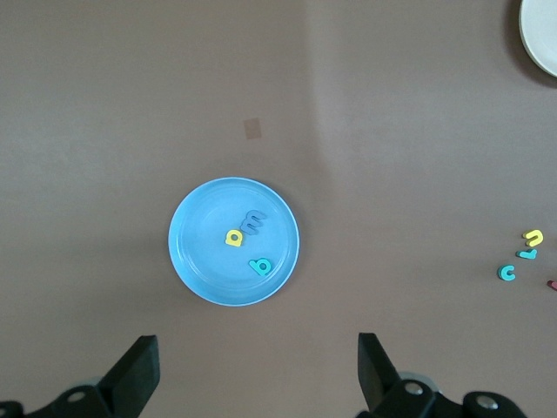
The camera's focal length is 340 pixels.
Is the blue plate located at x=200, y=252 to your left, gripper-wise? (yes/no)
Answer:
yes
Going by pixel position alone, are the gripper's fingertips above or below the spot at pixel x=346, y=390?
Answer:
above
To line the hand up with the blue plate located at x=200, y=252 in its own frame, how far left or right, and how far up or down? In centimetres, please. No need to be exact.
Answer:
12 cm left / 3 cm down
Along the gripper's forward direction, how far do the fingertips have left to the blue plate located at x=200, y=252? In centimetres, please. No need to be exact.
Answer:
37 cm
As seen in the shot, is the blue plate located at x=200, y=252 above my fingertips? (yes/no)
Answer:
yes
